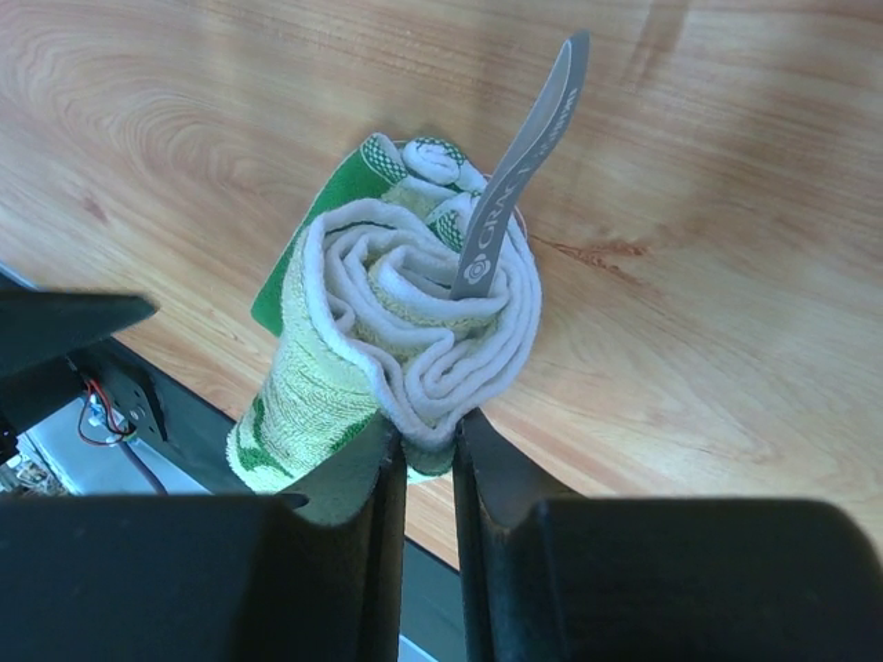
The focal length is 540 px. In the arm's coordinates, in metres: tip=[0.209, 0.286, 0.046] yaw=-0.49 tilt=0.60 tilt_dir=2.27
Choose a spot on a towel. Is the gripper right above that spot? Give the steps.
Towel: pixel (414, 324)
Going straight down, the gripper lands at: (487, 340)
Offset right in the picture ≈ 0.003 m
Offset up in the picture ≈ 0.035 m
Picture right, in the arm's axes = (cos(yaw), sin(yaw)) = (cos(-0.49), sin(-0.49)) = (0.882, -0.471)
Picture up, in the arm's axes = (-sin(yaw), cos(yaw)) = (0.471, 0.882)
Move = offset right · picture right + offset up · picture up = 0.003 · (0.882, -0.471) + 0.035 · (0.471, 0.882) = (0.019, 0.029) m
Goal = tip + move = (0.209, 0.286) + (0.019, 0.029) = (0.228, 0.315) m
Length of the move = √(0.019² + 0.029²) = 0.035 m
Lined up (within 0.02 m)? 0.035 ≥ 0.02, so no
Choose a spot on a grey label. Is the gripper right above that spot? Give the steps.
Grey label: pixel (518, 166)
Going straight down, the gripper lands at: (487, 340)
Offset right in the picture ≈ 0.008 m
Offset up in the picture ≈ 0.060 m
Picture right, in the arm's axes = (cos(yaw), sin(yaw)) = (cos(-0.49), sin(-0.49)) = (0.882, -0.471)
Picture up, in the arm's axes = (-sin(yaw), cos(yaw)) = (0.471, 0.882)
Move = offset right · picture right + offset up · picture up = 0.008 · (0.882, -0.471) + 0.060 · (0.471, 0.882) = (0.035, 0.049) m
Goal = tip + move = (0.209, 0.286) + (0.035, 0.049) = (0.244, 0.335) m
Length of the move = √(0.035² + 0.049²) = 0.060 m
Lined up (within 0.02 m)? 0.060 ≥ 0.02, so no
